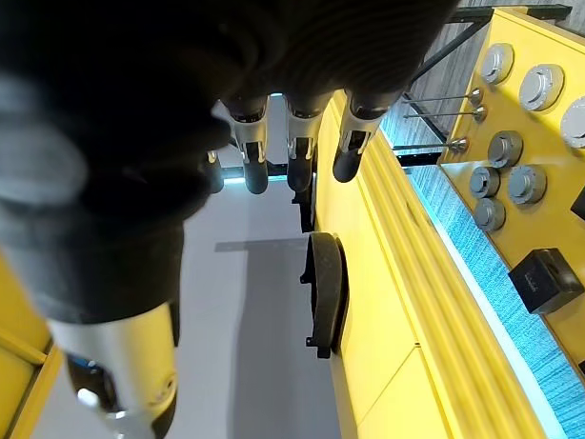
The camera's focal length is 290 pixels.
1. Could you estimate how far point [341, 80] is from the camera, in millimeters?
68
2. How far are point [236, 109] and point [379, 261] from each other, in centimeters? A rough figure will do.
26
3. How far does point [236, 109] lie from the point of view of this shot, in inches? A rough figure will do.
4
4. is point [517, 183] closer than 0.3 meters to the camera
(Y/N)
N.
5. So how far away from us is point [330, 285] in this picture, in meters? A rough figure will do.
0.46
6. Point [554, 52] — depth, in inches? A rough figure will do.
23
